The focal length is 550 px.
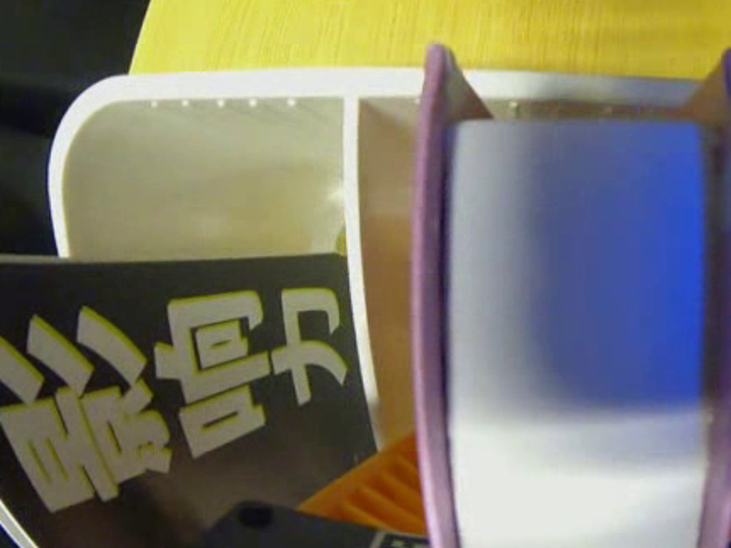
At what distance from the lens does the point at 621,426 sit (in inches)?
2.56

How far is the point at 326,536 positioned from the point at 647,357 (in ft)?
0.213

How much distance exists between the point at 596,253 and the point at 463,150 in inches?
0.94

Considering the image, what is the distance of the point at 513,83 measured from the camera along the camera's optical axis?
9.2 cm

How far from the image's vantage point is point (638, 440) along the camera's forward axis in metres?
0.064

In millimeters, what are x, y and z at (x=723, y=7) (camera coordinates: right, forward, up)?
(175, 202, 157)

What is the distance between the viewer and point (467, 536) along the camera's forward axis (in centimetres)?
7.5

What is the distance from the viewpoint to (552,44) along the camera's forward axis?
23.2 centimetres

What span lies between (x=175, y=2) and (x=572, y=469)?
1.118 ft

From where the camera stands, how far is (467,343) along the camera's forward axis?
0.072 m

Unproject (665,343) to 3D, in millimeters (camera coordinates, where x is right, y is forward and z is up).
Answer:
(38, 62, -12)

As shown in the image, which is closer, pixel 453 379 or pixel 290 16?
pixel 453 379

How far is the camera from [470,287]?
0.072m

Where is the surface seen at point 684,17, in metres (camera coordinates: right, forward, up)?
(0.153, 0.210, 0.148)

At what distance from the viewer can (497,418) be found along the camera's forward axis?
7.1cm

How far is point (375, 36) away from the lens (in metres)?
0.257

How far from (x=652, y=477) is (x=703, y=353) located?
0.022 meters

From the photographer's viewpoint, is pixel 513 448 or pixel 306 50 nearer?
pixel 513 448

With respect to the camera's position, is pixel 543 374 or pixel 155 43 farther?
pixel 155 43
